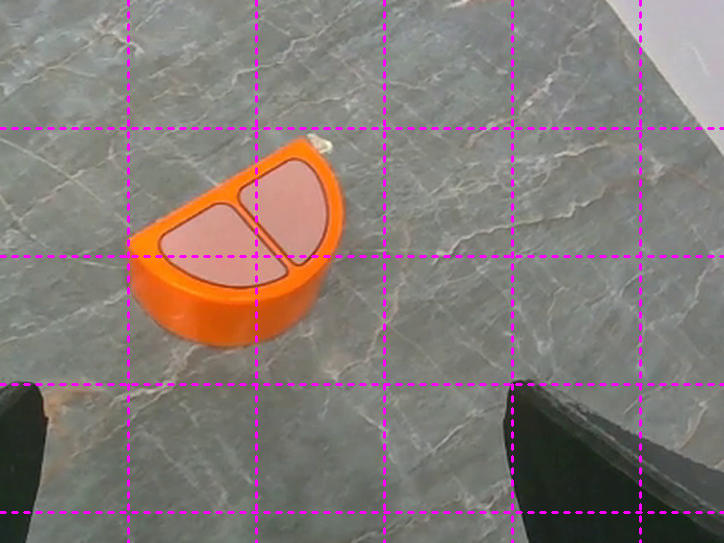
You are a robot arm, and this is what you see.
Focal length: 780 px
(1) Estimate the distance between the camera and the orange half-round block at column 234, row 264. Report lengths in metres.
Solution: 0.212 meters.
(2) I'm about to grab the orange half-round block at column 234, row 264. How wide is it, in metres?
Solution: 0.064 meters.
